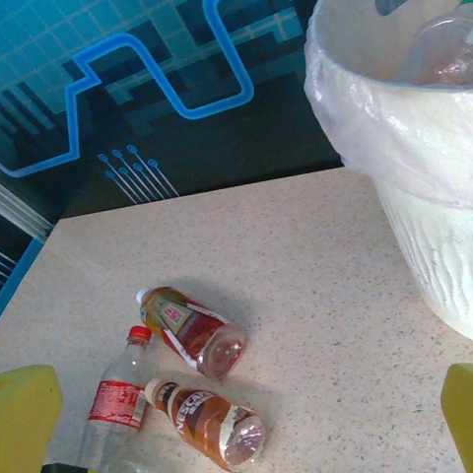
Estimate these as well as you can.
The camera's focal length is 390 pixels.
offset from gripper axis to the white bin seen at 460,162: 0.10 meters to the right, 0.03 meters up
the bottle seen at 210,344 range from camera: 0.43 meters
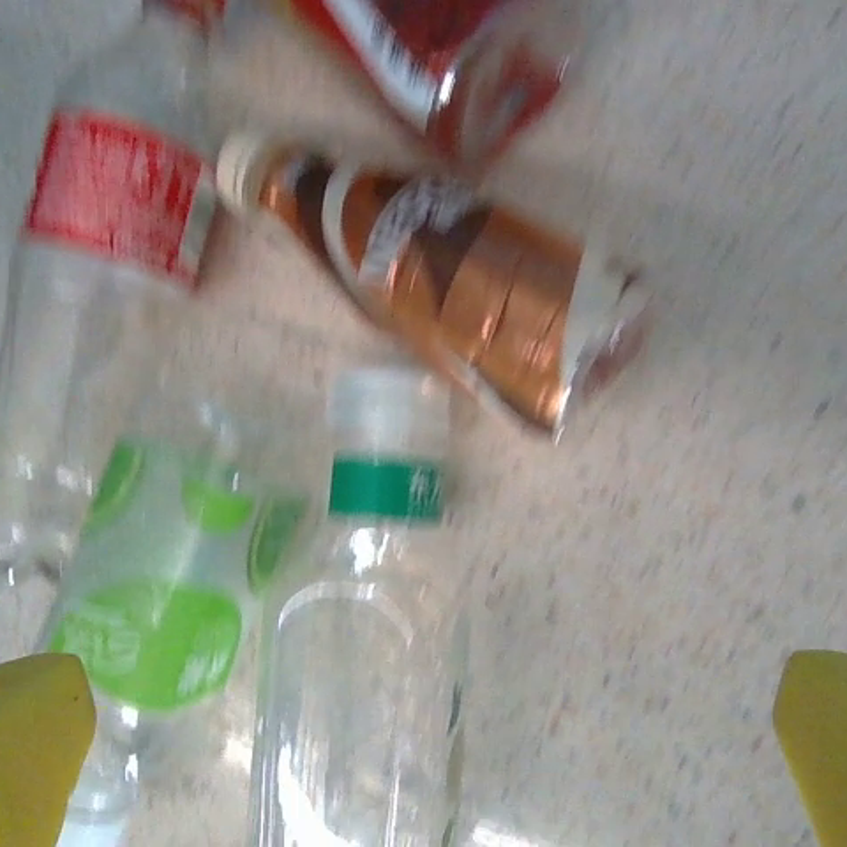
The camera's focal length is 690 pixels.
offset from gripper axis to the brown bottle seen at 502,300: 0.02 meters to the right, 0.02 meters up
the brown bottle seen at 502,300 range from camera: 0.19 meters
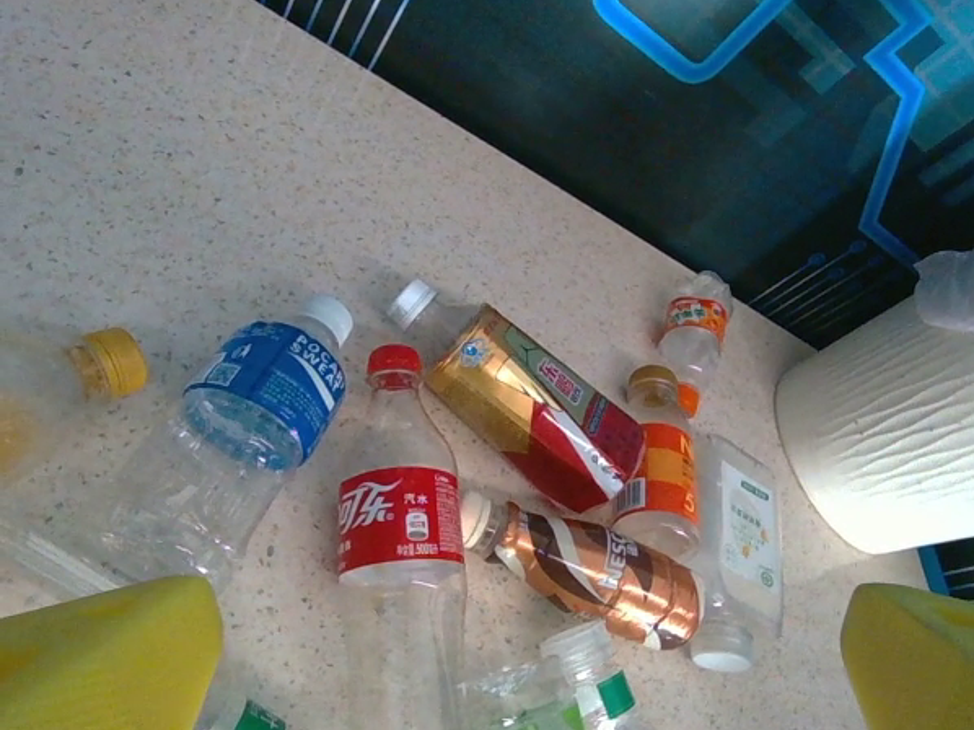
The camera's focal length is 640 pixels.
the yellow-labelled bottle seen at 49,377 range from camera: 0.25 meters
